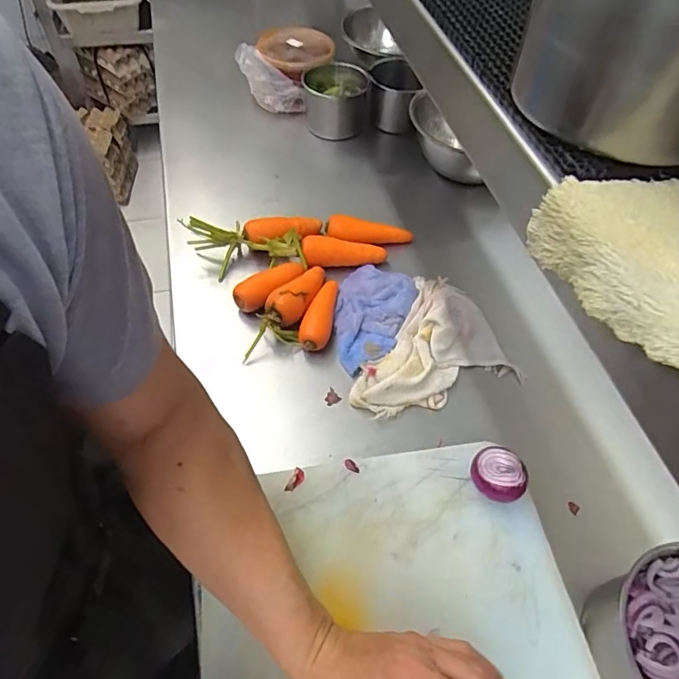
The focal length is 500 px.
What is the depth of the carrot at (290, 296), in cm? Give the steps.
Endpoints: (316, 266), (280, 325)
Real size ≈ 9.2 cm
Size in the image = √((316 - 280)² + (325 - 266)²) = 69 px
Distance = focal length · real size / size in the image = 500 · 9.2 / 69 = 66.7 cm
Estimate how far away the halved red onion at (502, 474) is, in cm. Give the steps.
Endpoints: (470, 474), (527, 474)
Real size ≈ 6.0 cm
Size in the image = 527 - 470 = 57 px
Distance = focal length · real size / size in the image = 500 · 6.0 / 57 = 52.6 cm
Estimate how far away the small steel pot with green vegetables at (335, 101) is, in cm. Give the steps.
Endpoints: (335, 61), (335, 141)
Real size ≈ 14.7 cm
Size in the image = 141 - 61 = 80 px
Distance = focal length · real size / size in the image = 500 · 14.7 / 80 = 91.9 cm
